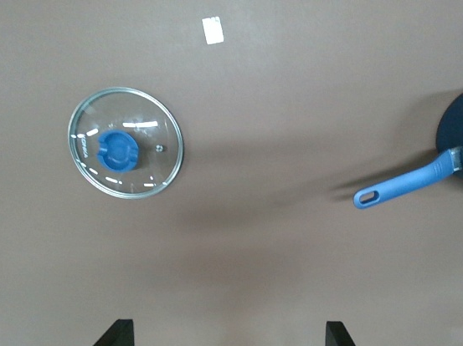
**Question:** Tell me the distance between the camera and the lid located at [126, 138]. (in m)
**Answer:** About 0.451 m

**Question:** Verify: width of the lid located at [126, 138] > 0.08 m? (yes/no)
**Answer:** Yes

